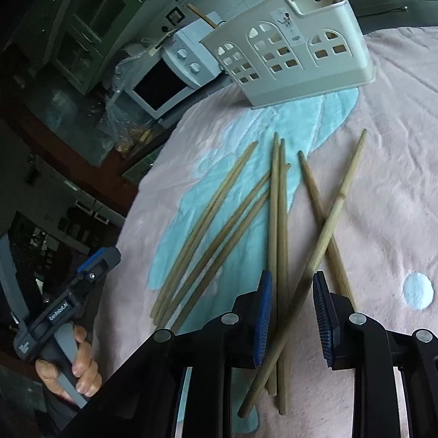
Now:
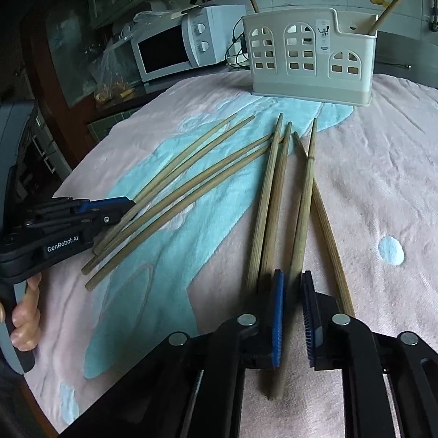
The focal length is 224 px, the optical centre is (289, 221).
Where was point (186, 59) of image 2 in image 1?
[185, 85]
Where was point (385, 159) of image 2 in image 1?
[404, 159]
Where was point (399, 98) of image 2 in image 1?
[406, 55]
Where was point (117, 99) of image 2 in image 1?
[139, 144]
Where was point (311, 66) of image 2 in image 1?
[294, 62]
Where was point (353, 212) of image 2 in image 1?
[373, 250]
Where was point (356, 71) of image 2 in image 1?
[342, 48]
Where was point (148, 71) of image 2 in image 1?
[155, 108]
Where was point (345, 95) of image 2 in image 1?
[344, 78]
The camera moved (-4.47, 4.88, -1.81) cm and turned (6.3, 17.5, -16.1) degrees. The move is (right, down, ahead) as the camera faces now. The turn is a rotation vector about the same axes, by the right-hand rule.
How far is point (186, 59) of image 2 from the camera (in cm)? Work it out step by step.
In image 1: (185, 85)
Lens distortion: too large to triangulate
Depth by eye: about 61.1 cm
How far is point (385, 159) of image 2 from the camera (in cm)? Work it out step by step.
In image 1: (404, 159)
Lens distortion: too large to triangulate
Depth by eye: about 19.4 cm
